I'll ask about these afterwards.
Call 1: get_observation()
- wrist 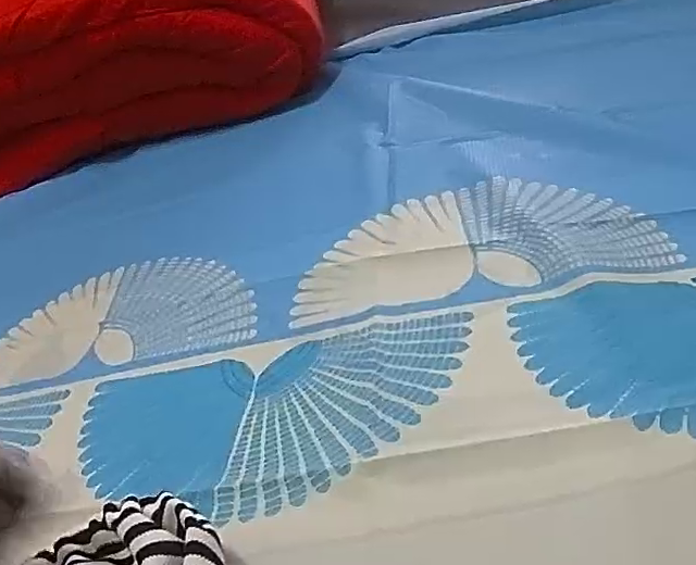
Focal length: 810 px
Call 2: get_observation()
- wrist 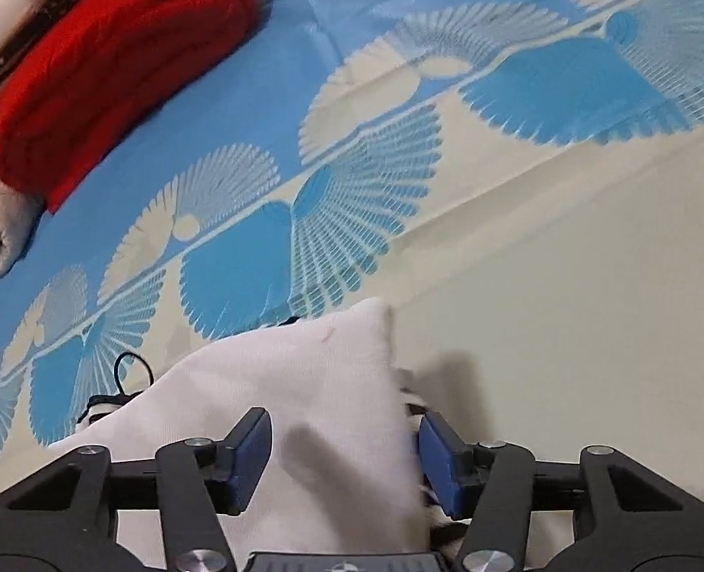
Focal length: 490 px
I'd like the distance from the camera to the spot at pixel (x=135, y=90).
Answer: ~74.1 centimeters.
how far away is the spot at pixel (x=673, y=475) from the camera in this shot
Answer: ~16.2 centimeters.
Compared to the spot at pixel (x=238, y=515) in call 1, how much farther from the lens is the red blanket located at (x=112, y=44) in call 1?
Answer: ~43.4 centimeters.
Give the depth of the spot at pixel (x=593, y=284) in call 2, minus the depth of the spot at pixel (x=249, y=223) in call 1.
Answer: -48.8 centimeters.
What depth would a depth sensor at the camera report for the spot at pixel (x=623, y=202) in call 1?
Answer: ~58.2 centimeters.
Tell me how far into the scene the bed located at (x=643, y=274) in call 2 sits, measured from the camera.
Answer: ~21.6 centimeters.
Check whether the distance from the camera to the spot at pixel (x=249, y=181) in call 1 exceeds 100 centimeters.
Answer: No.
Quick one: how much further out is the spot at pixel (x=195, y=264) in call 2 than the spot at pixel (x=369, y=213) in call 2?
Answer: ~9.7 centimeters.
